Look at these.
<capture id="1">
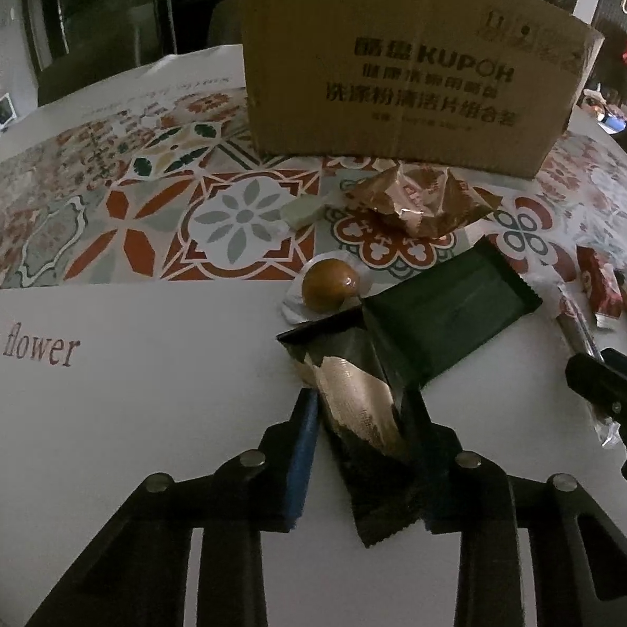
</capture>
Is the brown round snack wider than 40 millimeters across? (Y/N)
N.
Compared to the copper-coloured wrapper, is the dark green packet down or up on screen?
Down.
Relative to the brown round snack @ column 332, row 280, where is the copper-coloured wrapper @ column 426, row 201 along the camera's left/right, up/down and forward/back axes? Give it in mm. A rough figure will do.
Right 48 millimeters, then up 44 millimeters, then forward 16 millimeters.
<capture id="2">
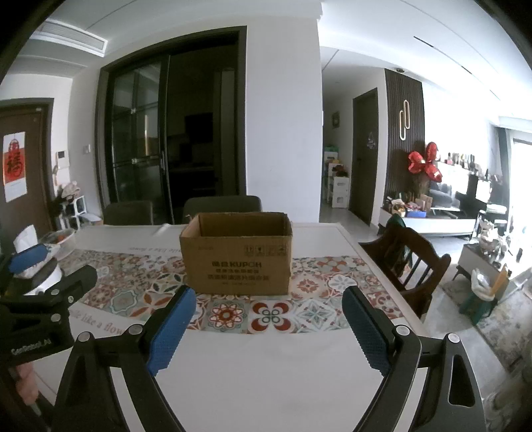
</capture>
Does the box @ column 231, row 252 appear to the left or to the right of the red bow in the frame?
Left.
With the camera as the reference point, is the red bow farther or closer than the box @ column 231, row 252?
Farther.
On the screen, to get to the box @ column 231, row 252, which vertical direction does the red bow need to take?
Down.
